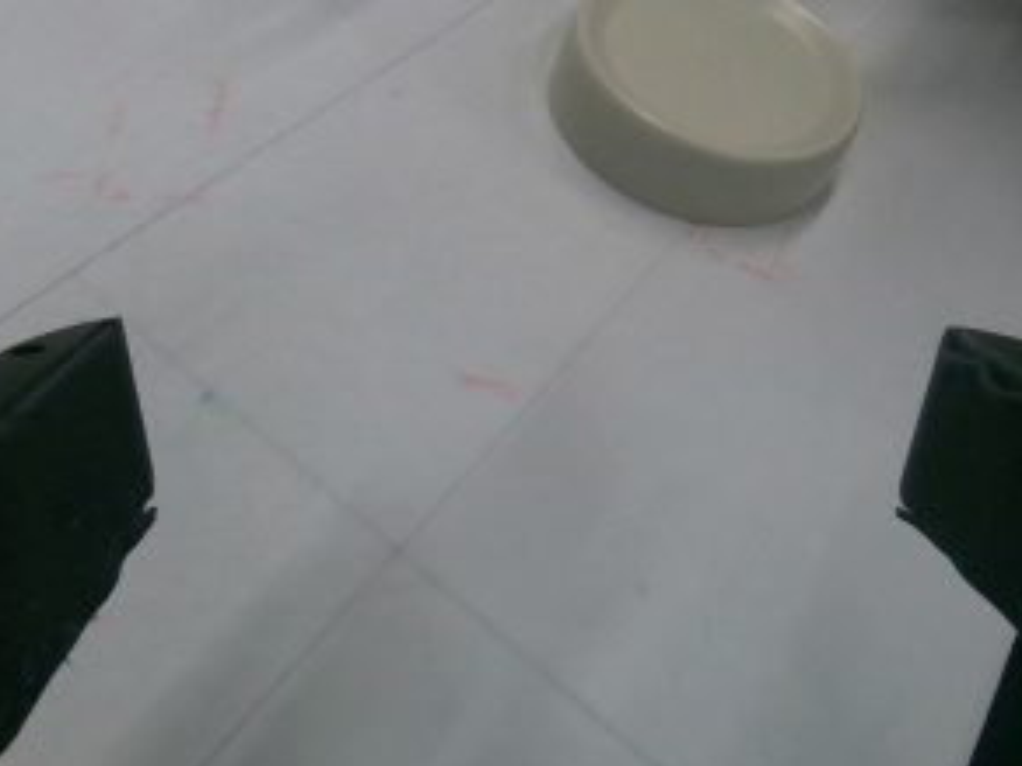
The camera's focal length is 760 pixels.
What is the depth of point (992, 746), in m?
0.141
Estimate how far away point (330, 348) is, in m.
0.161
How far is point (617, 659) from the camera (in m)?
0.139
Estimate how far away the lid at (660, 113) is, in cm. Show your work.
Physical size: about 8.2 cm
Endpoints: (551, 113), (859, 113)
Size in pixels = 859 - 551 = 308 px
Depth = focal length * physical size / size in pixels = 760 * 8.2 / 308 = 20.2 cm
